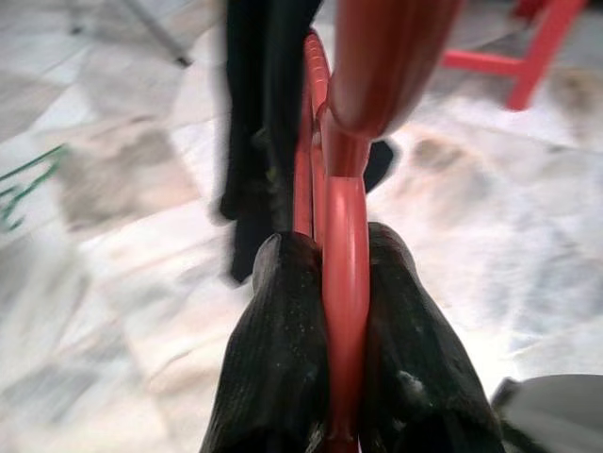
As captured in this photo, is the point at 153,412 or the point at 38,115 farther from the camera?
the point at 38,115

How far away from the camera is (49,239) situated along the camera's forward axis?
900 mm

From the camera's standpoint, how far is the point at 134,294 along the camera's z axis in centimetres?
83.7

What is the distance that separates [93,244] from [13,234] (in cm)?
21.0

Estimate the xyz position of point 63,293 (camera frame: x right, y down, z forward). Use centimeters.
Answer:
(-54.5, 15.2, 84.9)

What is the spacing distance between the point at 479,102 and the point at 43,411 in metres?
1.223

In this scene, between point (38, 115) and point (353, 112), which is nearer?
point (353, 112)

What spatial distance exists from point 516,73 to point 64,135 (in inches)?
45.41

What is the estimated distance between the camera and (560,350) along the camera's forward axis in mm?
757

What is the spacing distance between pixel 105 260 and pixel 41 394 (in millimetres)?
292

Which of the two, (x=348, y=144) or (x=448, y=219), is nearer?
(x=348, y=144)

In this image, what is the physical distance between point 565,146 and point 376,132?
1079mm

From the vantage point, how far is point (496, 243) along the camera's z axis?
0.849 m

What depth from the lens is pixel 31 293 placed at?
856 millimetres

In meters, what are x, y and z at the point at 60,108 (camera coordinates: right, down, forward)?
(-0.688, -0.328, 1.060)

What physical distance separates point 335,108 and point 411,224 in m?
0.845

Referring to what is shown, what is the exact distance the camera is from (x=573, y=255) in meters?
0.832

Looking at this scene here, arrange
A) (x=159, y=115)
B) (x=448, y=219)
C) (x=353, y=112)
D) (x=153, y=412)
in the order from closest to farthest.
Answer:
(x=353, y=112) → (x=153, y=412) → (x=448, y=219) → (x=159, y=115)

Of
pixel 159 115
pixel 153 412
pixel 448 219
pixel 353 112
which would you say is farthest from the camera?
pixel 159 115

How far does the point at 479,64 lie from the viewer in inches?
35.01

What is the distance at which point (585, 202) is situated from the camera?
874 mm

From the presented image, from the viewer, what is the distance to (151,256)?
34.14 inches

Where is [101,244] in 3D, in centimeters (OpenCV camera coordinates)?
(-47.9, 4.5, 88.6)
